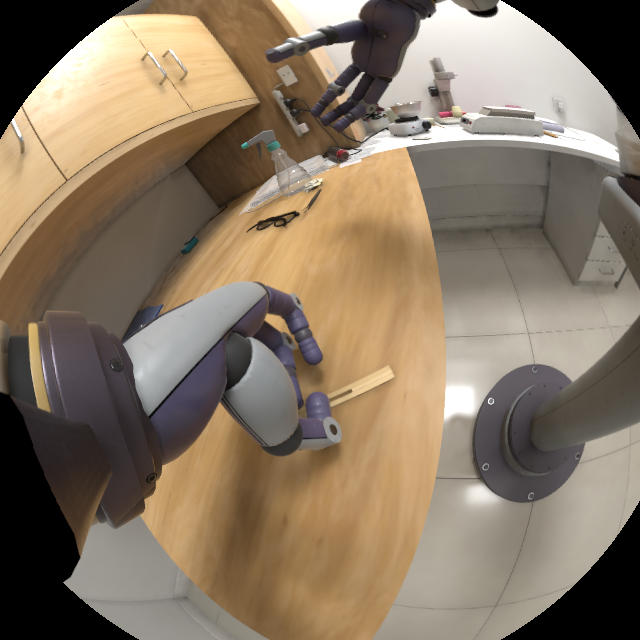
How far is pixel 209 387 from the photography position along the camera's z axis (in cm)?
6.0

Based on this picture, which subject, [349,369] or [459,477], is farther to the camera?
[459,477]

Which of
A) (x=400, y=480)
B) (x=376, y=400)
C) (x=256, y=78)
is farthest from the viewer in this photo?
(x=256, y=78)

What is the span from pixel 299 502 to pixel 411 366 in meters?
0.139

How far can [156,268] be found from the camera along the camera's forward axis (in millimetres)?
796

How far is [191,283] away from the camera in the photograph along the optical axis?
0.502 m

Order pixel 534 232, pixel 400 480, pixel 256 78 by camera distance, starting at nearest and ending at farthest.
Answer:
pixel 400 480 → pixel 256 78 → pixel 534 232

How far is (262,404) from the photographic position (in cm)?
8.0

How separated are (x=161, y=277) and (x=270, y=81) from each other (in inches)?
37.11

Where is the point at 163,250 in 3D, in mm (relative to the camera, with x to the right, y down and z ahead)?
(-732, -325, 821)

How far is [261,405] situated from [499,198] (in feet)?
5.315

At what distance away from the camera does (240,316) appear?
0.091 m

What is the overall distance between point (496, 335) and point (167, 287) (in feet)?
4.348

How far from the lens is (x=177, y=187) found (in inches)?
32.97

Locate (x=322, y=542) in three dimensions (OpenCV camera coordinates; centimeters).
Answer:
(0.2, 16.1, 10.3)

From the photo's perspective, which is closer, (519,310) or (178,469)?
(178,469)

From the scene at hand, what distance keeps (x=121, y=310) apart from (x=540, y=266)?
2094 mm

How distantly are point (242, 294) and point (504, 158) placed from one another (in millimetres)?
1479

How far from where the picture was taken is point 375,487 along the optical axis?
0.388 ft

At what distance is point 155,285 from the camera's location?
770mm

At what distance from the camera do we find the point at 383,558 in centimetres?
8.1

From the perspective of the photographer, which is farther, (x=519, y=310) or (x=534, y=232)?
(x=534, y=232)

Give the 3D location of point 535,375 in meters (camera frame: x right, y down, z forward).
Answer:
(0.843, 0.217, 0.553)
